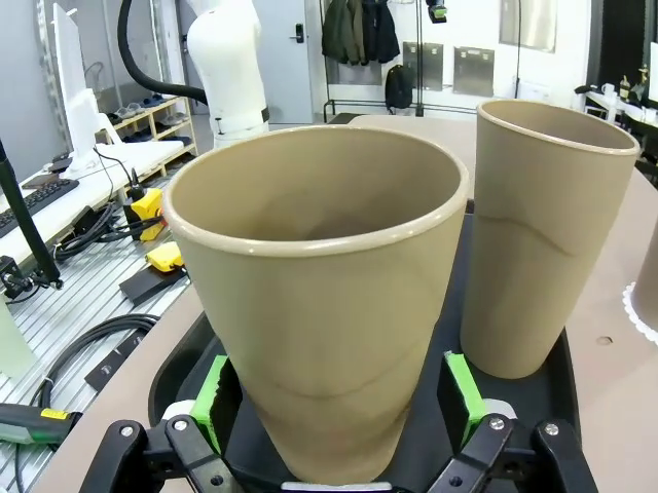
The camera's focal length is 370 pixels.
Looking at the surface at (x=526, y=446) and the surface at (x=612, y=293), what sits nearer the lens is the surface at (x=526, y=446).
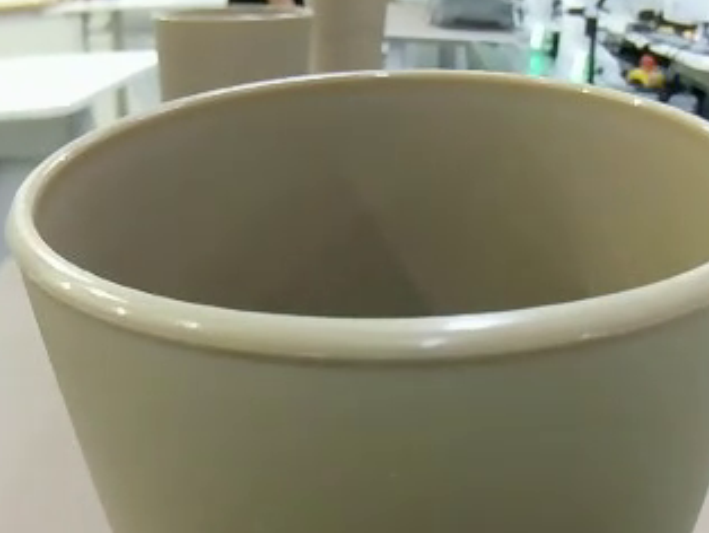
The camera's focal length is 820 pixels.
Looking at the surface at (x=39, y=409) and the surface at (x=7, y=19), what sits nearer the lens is the surface at (x=39, y=409).
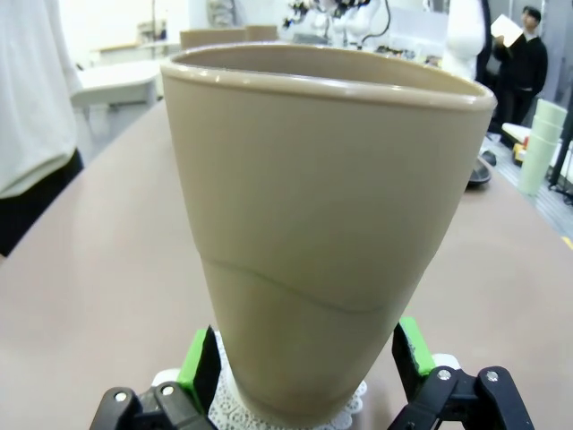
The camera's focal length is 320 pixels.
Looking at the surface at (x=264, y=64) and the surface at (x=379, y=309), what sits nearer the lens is the surface at (x=379, y=309).
